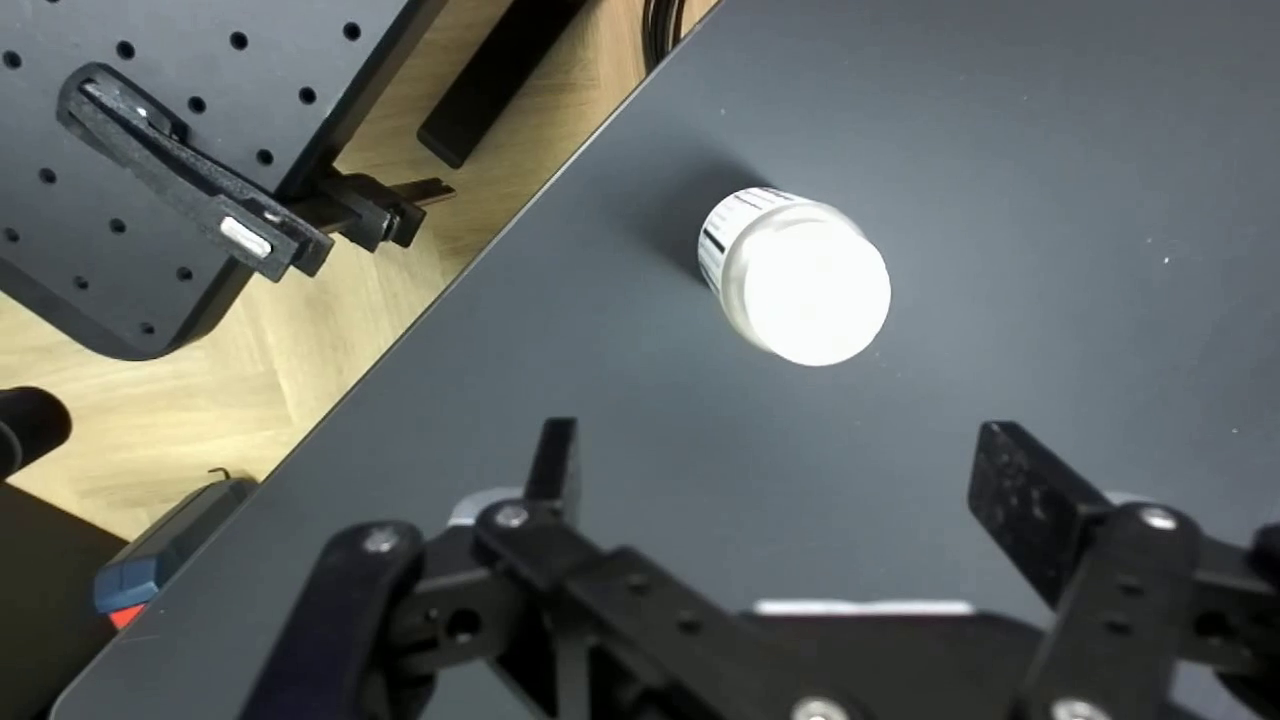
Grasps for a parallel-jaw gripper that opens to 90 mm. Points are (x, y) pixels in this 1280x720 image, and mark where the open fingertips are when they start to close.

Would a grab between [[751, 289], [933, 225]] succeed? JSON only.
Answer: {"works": false, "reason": "finger_hits_object"}

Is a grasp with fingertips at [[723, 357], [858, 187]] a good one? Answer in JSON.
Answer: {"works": true}

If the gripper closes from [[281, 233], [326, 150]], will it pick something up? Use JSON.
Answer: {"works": false, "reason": "finger_hits_object"}

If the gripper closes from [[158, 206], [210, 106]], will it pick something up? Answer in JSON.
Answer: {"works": true}

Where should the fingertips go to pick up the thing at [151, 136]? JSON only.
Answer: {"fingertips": [[182, 224], [242, 141]]}

